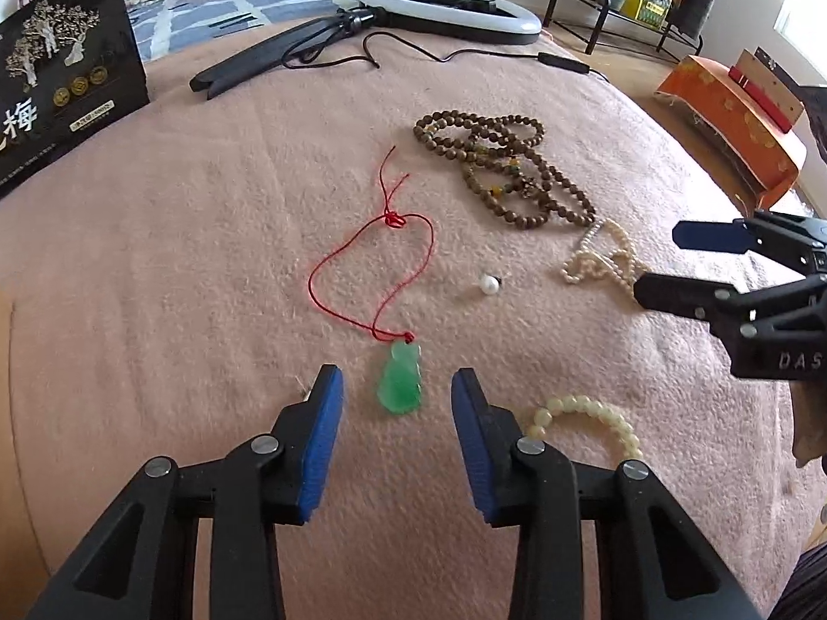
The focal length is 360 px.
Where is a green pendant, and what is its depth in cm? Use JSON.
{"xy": [402, 377], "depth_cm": 14.2}
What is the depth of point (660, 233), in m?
0.203
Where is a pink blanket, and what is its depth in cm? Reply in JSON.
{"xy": [187, 279], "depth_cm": 15.7}
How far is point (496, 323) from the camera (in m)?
0.159
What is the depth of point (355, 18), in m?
0.306
